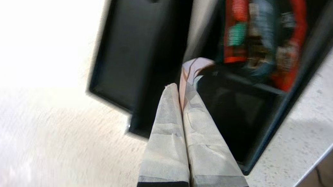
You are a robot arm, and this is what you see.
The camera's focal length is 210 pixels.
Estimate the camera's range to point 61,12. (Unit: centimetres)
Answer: 31.4 cm
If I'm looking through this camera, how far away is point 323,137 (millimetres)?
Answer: 234 mm
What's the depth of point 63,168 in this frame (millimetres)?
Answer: 386 mm
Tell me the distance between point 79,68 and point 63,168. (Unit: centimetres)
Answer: 20.3 cm
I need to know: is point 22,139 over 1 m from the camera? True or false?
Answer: false
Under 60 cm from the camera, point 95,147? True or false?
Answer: true
